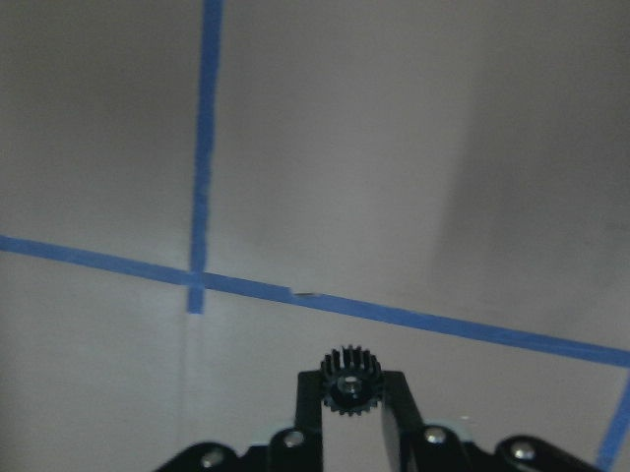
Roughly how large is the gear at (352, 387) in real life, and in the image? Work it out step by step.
Actual size ≈ 2.2 cm
Edge pixels: (349, 345), (354, 412)
Apparent size = √((354 − 349)² + (412 − 345)²) = 67 px
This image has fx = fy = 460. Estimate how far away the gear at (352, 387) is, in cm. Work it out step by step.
Distance = focal length × actual size ÷ apparent size = 460 × 2.2 ÷ 67 = 15.1 cm
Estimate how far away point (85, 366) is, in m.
0.293
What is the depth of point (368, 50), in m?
0.220
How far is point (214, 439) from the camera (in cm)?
29.4
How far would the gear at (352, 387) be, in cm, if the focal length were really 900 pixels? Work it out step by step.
Distance = focal length × actual size ÷ apparent size = 900 × 2.2 ÷ 67 = 29.6 cm
